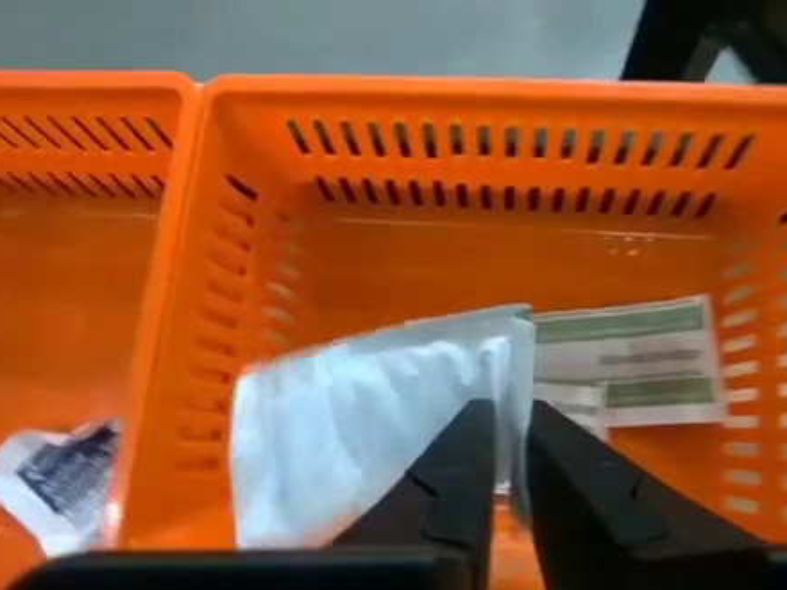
From the camera's view, to catch the green-and-white strip before it topples sideways into the blue-and-white packet at (x=56, y=472), put the support on its left or right side? Answer: left
Using pixel coordinates with the origin at the top-left corner, does the blue-and-white packet at (x=56, y=472) have a larger x value than the green-and-white strip? Answer: no
If you scatter-plot the objects' pixel coordinates on matplotlib's default y-up axes without inverting them, which of the green-and-white strip or the blue-and-white packet at (x=56, y=472) is plotted lower? Answer: the green-and-white strip
